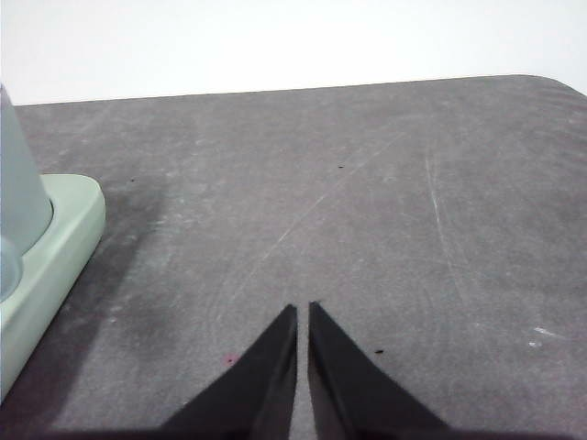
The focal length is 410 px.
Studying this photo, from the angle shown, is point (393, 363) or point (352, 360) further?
point (393, 363)

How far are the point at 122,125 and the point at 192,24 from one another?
0.190m

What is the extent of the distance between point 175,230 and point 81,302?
9.6 centimetres

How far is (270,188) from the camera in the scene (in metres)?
0.416

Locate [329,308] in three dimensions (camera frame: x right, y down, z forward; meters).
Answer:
(0.019, 0.061, 0.278)

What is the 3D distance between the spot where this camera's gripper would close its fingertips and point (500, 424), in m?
0.151

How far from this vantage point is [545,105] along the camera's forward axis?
57.3 centimetres

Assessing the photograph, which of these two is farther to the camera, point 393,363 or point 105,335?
point 105,335

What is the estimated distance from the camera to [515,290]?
0.937 ft

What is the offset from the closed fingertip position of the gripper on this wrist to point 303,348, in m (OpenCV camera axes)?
(0.000, 0.050, 0.129)

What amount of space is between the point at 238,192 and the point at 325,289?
0.161 metres

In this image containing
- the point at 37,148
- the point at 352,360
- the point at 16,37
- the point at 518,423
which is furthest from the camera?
the point at 16,37

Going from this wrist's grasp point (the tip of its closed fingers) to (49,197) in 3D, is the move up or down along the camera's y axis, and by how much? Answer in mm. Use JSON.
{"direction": "up", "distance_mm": 45}

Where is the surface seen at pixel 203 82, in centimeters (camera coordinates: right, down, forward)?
(-15.9, -22.1, 67.5)

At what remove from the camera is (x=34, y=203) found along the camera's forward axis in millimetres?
264

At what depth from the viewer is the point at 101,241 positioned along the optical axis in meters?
0.353

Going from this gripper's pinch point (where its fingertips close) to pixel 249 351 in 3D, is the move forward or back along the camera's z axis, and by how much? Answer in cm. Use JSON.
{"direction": "back", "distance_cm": 3.1}

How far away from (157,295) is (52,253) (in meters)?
0.073

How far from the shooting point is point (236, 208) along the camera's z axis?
1.271 ft

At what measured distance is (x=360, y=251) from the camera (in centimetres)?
32.7

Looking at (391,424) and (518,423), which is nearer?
(391,424)

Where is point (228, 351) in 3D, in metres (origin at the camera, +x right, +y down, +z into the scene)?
(-0.044, 0.081, 0.253)

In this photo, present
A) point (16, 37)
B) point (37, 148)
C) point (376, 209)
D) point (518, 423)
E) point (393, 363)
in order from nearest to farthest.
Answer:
point (518, 423), point (393, 363), point (376, 209), point (37, 148), point (16, 37)

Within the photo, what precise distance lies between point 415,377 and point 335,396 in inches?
6.92

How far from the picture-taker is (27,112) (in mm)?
644

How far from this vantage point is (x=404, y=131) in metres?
0.518

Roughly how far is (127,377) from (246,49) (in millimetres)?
543
